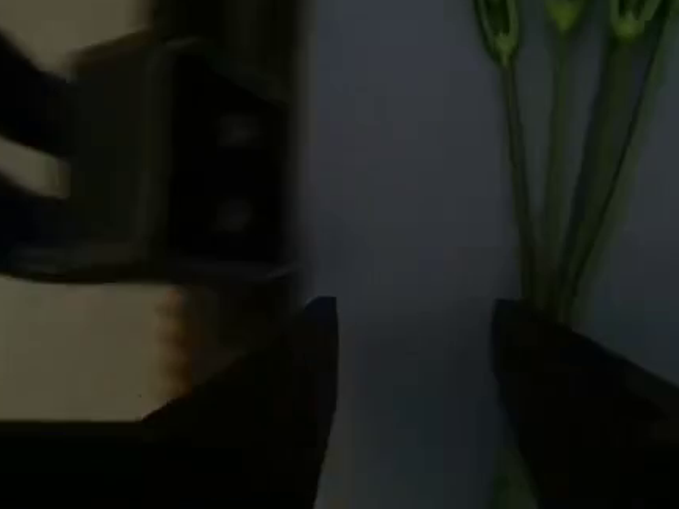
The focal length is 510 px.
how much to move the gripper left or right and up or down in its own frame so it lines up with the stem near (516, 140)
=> right 2 cm, up 3 cm
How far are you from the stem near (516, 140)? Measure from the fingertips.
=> 4 cm
